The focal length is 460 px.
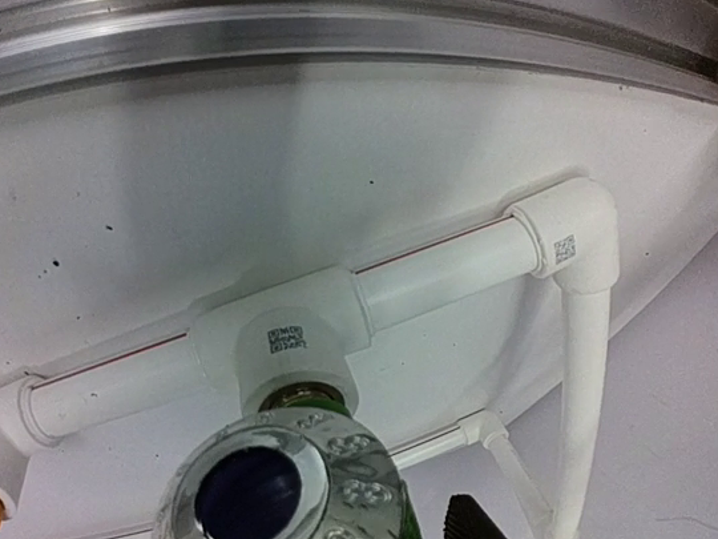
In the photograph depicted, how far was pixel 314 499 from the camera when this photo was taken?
0.07 meters

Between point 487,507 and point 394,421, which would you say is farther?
point 487,507

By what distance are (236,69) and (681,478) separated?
625mm

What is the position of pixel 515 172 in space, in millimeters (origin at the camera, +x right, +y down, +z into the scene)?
(63, -39, 175)

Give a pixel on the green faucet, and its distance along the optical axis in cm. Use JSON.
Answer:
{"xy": [279, 517], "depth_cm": 7.1}

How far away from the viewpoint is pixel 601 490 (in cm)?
56.9

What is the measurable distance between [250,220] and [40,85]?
0.260ft

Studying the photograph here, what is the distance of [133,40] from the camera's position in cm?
7.8

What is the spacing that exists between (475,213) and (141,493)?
396 mm

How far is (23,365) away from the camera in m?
0.16

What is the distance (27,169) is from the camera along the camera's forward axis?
9.7 centimetres

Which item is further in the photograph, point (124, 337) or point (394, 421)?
point (394, 421)

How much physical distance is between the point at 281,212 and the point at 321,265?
0.123 ft

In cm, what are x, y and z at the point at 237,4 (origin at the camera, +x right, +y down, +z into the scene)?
(-2.4, -5.5, 8.1)

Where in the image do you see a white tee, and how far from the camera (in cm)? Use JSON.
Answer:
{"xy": [287, 345], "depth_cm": 14.9}

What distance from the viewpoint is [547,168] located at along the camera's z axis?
0.18 m

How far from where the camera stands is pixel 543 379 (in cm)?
54.5

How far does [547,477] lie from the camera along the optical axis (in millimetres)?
692

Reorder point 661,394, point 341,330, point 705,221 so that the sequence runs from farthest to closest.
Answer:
1. point 661,394
2. point 705,221
3. point 341,330
